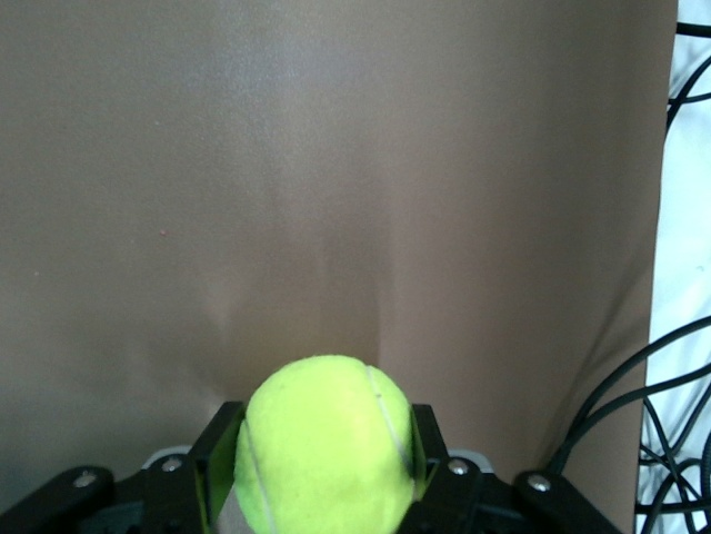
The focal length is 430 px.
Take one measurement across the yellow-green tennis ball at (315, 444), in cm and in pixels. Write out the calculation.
Physical span ≈ 5.6 cm
Edge pixels: (237, 444), (411, 444)
Span in pixels = 411 − 237 = 174 px
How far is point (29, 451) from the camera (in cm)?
15.0
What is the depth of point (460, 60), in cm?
18.5
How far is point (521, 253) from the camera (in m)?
0.20
